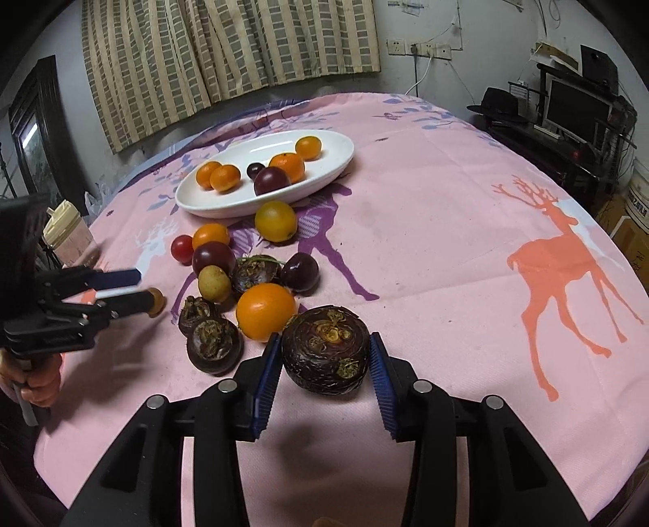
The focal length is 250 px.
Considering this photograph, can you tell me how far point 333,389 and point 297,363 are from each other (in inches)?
0.78

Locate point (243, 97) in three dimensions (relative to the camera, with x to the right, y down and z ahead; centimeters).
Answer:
(-39.0, -83.8, 90.7)

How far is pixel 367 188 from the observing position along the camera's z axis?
26.8 cm

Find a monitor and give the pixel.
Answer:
(575, 109)

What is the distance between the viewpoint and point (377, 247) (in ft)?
0.664

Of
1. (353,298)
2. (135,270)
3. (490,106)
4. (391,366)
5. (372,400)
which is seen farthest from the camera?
(490,106)

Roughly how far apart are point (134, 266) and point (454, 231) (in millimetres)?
363

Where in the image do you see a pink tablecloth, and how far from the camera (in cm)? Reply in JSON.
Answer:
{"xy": [446, 243], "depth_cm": 19.2}

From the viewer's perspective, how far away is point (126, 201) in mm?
425

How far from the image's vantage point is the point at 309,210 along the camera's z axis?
0.252m

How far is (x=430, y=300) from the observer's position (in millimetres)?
157

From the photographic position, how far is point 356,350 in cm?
10.4

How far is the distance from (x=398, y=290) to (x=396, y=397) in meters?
0.106

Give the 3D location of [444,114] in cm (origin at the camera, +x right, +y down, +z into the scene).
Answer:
(27.3, -37.5, 44.2)

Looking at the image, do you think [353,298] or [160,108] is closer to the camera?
[353,298]

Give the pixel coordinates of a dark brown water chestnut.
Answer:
(326, 350)

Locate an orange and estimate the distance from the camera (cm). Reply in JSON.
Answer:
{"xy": [266, 311], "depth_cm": 14.3}

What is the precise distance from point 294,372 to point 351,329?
0.032 m

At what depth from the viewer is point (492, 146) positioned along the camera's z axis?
30.7 centimetres

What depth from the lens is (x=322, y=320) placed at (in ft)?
0.369

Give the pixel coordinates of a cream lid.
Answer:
(63, 219)

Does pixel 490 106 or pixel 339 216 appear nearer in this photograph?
pixel 339 216
